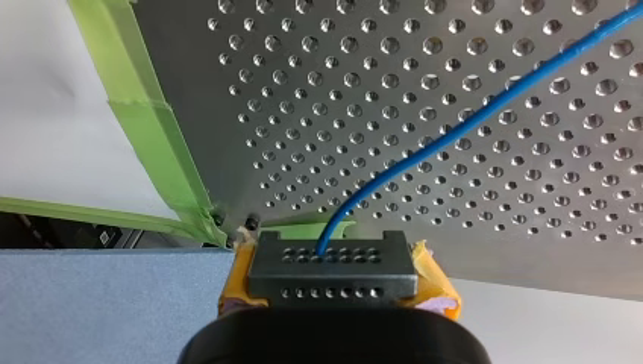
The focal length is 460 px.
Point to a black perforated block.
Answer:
(331, 272)

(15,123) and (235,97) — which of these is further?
(15,123)

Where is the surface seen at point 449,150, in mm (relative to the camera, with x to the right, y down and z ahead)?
(73, -25, 265)

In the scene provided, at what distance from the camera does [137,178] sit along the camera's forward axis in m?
0.358

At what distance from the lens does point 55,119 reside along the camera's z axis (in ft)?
1.072

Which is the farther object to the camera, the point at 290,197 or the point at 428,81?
the point at 290,197

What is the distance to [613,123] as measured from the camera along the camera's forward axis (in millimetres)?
229

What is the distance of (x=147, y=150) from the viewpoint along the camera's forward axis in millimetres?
329

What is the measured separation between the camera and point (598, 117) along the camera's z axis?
0.758ft

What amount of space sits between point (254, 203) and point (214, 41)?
0.444ft

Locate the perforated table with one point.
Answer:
[425, 46]

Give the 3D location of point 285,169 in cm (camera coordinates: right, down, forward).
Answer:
(-2.6, -1.8, 31.2)

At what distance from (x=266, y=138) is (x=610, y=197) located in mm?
208

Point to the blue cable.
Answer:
(476, 120)

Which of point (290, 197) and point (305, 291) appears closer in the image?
point (305, 291)

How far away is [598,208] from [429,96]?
0.128 metres

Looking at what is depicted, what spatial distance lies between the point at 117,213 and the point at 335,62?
0.880 ft

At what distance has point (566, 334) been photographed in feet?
1.306

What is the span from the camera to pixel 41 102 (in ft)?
1.038

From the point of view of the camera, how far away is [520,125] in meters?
0.242
